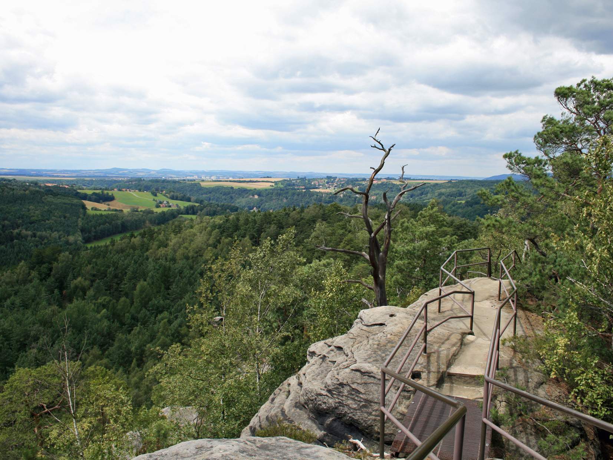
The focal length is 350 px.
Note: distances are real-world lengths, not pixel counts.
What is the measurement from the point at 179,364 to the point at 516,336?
15095mm

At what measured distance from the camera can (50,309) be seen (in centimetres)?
7441

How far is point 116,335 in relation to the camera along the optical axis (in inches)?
2818

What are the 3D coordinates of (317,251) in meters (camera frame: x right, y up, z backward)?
(2.09, -3.88, -63.47)

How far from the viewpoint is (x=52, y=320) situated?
2794 inches

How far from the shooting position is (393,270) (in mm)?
24416

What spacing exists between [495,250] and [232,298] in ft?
63.6

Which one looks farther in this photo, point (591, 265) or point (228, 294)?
point (228, 294)

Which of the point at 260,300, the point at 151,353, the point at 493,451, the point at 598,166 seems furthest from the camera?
the point at 151,353

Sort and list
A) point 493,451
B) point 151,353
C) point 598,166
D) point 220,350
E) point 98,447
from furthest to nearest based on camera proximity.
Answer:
point 151,353 → point 220,350 → point 98,447 → point 598,166 → point 493,451

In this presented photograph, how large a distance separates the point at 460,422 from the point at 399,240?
85.0 ft

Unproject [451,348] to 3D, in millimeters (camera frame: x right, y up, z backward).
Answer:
(3568, -2903, -8636)

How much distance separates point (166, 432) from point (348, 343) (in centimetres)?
950

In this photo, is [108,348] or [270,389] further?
[108,348]

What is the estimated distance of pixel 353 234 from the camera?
64181 mm

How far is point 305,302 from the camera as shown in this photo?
21888mm

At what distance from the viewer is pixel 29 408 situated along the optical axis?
30.2 metres

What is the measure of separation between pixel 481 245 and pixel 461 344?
2344cm

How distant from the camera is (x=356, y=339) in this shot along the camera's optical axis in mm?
10263

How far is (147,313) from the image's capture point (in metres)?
77.7

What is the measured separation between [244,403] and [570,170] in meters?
17.9

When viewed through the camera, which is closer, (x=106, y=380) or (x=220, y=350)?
(x=220, y=350)

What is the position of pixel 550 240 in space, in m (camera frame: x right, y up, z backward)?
(7.80, -0.36, -11.26)
